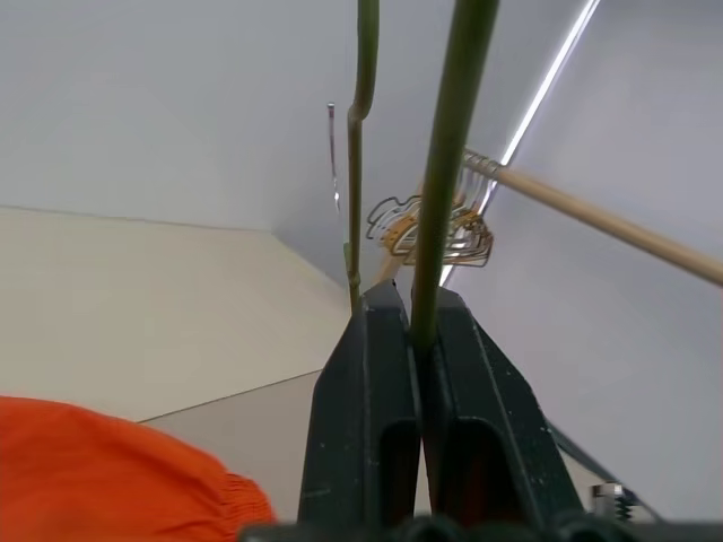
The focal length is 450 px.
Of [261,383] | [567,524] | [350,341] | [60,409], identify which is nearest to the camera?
[567,524]

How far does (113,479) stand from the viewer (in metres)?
0.291

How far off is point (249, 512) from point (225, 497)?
0.061 feet

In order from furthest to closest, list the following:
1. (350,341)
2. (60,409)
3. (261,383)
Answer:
1. (261,383)
2. (60,409)
3. (350,341)

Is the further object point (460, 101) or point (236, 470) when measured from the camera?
point (236, 470)

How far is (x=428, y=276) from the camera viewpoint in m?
0.070

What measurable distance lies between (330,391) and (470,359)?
21 millimetres

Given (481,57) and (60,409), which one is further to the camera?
(60,409)

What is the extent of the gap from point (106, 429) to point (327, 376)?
1.001 ft

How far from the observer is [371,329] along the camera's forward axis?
72 millimetres

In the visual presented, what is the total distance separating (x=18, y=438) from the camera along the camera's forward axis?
0.936 feet

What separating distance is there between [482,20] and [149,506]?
329 millimetres

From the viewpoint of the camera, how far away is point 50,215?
1.925 feet

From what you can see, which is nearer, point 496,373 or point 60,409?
point 496,373

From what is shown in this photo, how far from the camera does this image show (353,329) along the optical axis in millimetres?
75

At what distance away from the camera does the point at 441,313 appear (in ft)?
0.245

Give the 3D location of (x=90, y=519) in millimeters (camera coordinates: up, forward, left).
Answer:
(-149, 265, 162)

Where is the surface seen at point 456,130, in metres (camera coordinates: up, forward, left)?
(0.019, 0.058, -0.013)

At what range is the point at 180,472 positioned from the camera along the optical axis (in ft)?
0.989

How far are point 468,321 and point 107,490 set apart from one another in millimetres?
308

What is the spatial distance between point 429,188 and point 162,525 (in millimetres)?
304

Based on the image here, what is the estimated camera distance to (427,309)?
0.232 feet

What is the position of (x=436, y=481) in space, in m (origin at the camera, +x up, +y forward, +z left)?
(-0.031, 0.065, -0.011)
